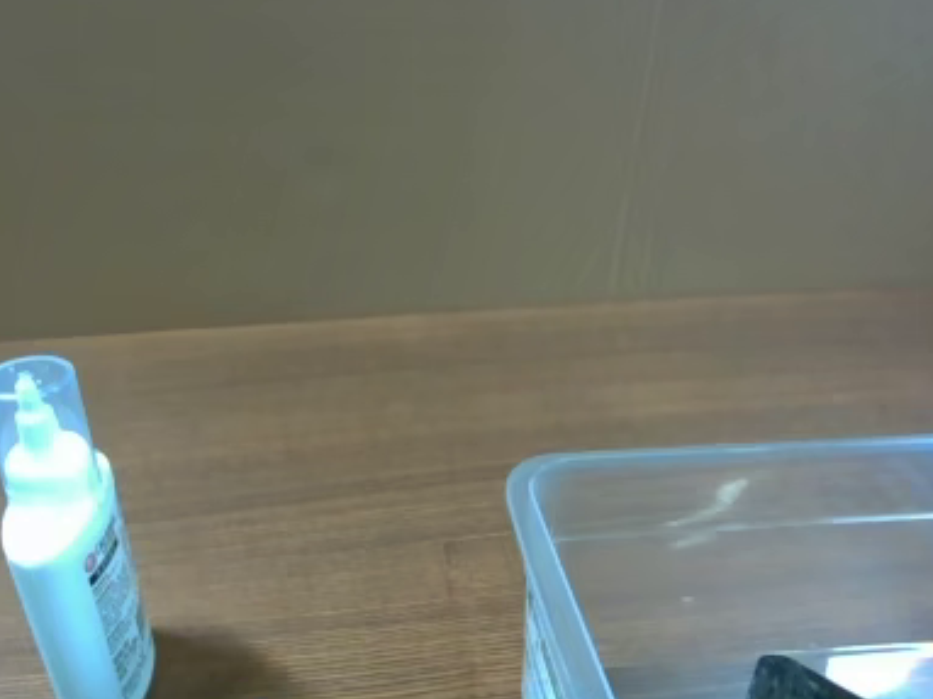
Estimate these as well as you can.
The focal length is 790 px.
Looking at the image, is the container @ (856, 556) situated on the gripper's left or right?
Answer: right
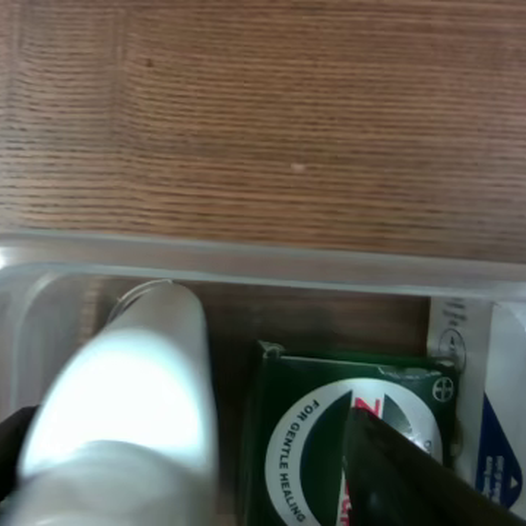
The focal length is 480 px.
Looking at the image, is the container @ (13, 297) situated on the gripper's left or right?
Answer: left
